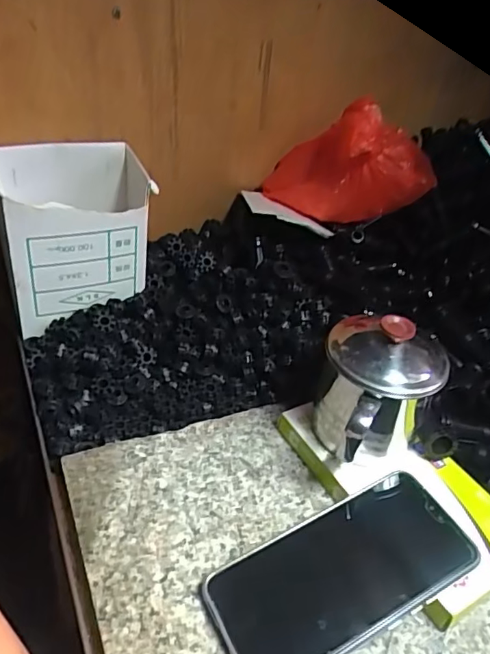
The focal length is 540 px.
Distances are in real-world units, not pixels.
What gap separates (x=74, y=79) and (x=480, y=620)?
46.9 cm

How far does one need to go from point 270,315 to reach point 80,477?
212 mm

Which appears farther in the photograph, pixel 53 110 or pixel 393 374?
pixel 53 110

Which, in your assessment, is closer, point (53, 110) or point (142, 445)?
point (142, 445)

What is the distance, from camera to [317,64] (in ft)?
1.691

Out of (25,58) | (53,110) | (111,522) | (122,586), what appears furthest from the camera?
(53,110)

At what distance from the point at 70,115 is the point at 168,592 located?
1.256 feet

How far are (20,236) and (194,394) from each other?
0.187 m

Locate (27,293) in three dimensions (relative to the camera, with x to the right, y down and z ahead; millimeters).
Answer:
(-185, -28, 460)

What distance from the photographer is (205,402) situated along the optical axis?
1.485 ft

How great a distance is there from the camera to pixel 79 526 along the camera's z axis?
34.7 centimetres

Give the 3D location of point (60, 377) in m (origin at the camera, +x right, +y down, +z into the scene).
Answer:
(-0.149, 0.041, 0.436)

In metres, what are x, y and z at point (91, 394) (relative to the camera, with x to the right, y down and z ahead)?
(-0.124, 0.055, 0.437)

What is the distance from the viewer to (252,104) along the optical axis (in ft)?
1.687

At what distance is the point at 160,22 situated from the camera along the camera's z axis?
0.386 m

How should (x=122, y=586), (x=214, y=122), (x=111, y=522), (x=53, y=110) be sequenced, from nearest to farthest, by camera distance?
(x=122, y=586), (x=111, y=522), (x=53, y=110), (x=214, y=122)

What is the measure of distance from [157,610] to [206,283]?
302mm

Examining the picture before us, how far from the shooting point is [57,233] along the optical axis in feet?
1.420

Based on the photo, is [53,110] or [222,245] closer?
[53,110]

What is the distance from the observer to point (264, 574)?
32.7 centimetres

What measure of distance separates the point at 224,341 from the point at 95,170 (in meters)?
0.198

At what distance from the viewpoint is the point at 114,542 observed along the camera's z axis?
341 millimetres

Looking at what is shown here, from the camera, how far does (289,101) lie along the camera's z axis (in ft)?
1.744
